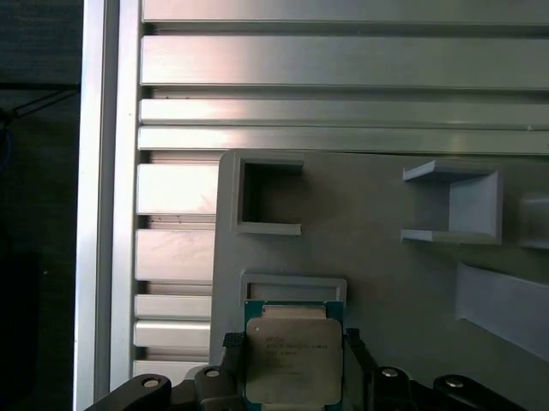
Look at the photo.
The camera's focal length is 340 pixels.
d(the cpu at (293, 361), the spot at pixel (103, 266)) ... 13.2 cm
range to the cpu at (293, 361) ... 14.8 cm
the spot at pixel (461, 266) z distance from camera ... 19.5 cm
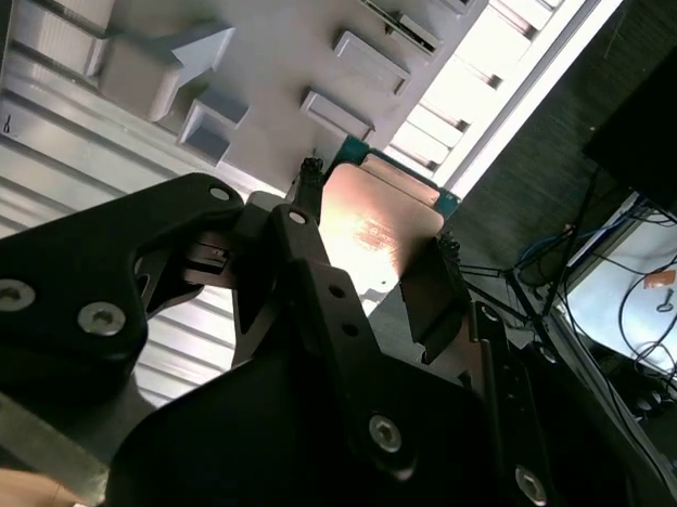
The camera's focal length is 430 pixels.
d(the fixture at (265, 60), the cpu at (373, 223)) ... 22.3 cm
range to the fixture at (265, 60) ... 31.3 cm
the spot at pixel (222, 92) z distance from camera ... 32.5 cm
